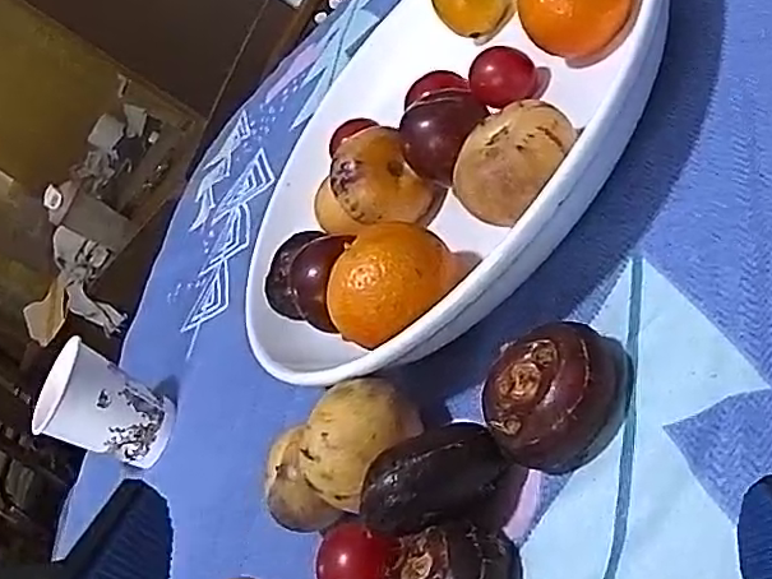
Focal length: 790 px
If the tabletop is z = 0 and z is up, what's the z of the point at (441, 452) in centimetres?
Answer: 2.9 cm.
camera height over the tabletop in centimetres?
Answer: 15.9 cm.
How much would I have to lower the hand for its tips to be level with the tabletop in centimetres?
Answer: 7.6 cm.
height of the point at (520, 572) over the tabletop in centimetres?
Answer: 0.0 cm.
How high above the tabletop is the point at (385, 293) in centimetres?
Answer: 4.1 cm.
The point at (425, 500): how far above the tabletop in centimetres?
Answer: 2.7 cm.
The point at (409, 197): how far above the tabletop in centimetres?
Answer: 2.3 cm.
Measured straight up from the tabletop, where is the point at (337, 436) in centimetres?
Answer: 3.9 cm.
